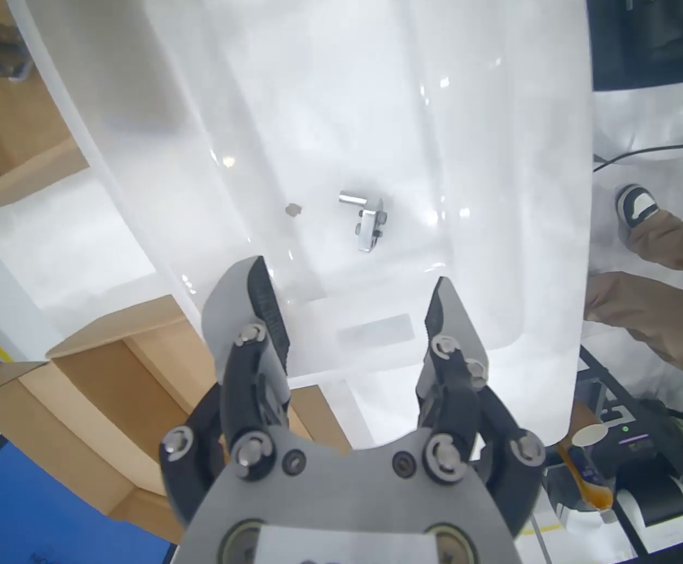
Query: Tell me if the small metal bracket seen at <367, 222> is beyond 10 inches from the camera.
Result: No.
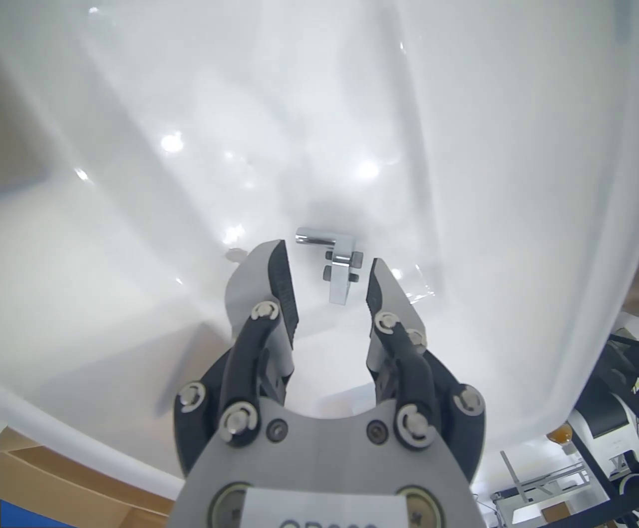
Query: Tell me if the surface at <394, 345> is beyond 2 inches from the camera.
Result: Yes.
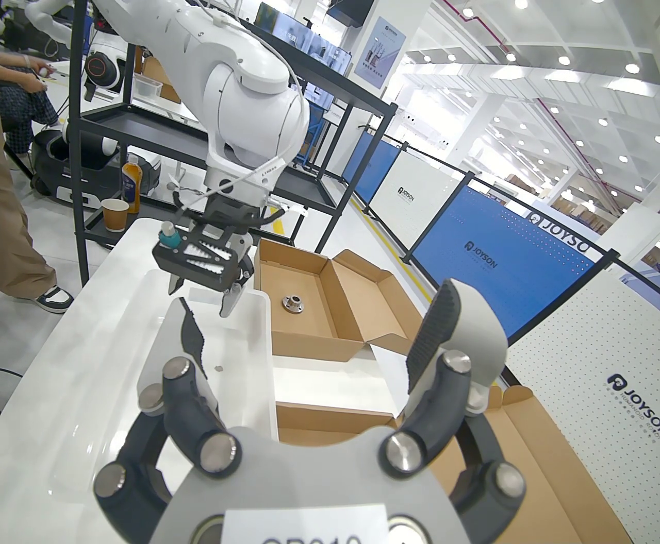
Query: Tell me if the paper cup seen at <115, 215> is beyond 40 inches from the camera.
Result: No.
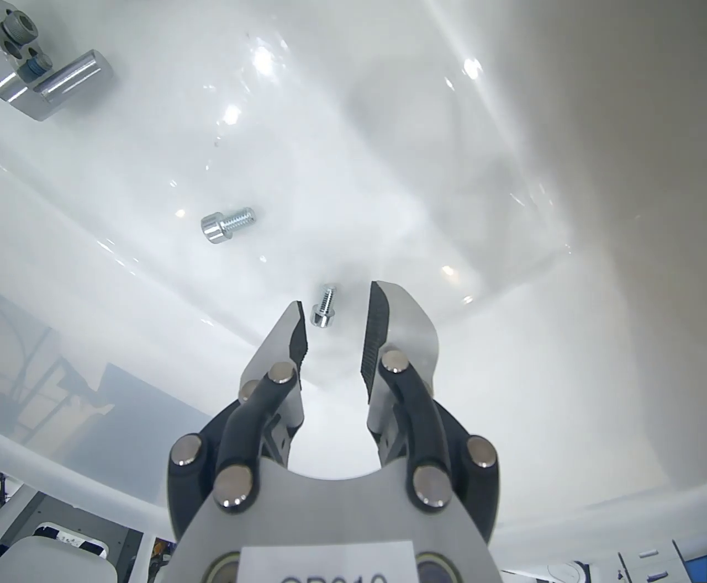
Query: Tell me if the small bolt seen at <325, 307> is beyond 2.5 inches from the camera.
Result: Yes.
